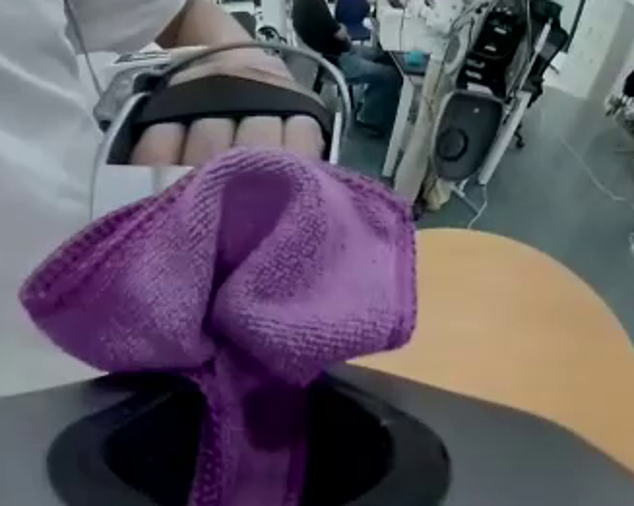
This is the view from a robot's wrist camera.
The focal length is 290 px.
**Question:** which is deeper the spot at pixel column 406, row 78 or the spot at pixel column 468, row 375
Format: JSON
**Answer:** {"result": "spot at pixel column 406, row 78"}

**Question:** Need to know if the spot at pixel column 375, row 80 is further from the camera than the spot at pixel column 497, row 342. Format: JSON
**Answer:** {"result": true}

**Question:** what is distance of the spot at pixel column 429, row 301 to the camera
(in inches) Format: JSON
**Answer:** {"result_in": 25.0}

